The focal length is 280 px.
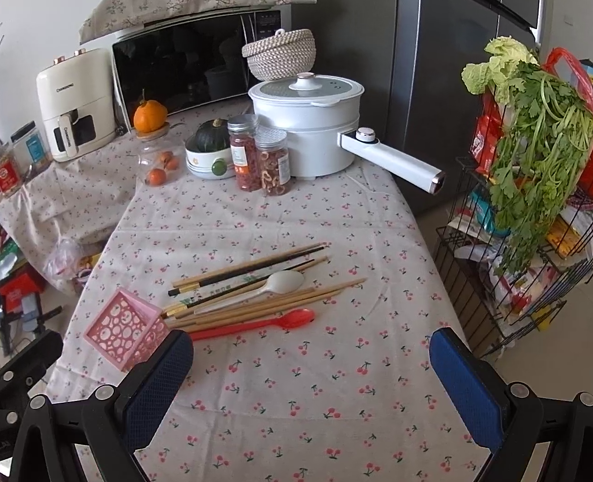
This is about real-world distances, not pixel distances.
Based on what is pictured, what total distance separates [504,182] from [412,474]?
0.33 metres

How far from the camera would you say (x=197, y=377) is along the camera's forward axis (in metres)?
0.30

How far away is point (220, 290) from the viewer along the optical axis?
38.6 centimetres

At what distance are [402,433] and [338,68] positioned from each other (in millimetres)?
896

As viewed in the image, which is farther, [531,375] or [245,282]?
[531,375]

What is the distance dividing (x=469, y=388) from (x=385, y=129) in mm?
746

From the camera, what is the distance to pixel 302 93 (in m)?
0.49

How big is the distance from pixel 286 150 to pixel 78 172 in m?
0.61

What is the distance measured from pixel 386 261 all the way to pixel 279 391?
244mm

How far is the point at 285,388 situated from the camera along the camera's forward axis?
283 millimetres

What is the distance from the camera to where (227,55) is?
61.3 centimetres

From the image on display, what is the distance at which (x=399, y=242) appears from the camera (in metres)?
0.43

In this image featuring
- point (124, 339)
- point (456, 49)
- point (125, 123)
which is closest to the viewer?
point (124, 339)

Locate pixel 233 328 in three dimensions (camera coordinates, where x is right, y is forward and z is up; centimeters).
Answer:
(-8.0, 34.0, -11.0)

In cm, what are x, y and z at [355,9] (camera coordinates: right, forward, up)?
(14.7, 56.8, 63.1)

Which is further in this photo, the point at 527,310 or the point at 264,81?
the point at 264,81

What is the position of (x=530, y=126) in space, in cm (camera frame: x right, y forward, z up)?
(24.5, 20.6, 12.5)

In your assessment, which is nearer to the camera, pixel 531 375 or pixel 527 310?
pixel 527 310

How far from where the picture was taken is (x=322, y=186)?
1.845 feet

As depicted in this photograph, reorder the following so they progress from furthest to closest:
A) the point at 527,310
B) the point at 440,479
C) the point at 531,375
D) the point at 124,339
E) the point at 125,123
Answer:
the point at 125,123 > the point at 531,375 > the point at 527,310 > the point at 124,339 > the point at 440,479

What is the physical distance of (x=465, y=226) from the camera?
0.51 meters

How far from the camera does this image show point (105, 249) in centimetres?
46.5

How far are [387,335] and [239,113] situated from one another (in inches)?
28.63
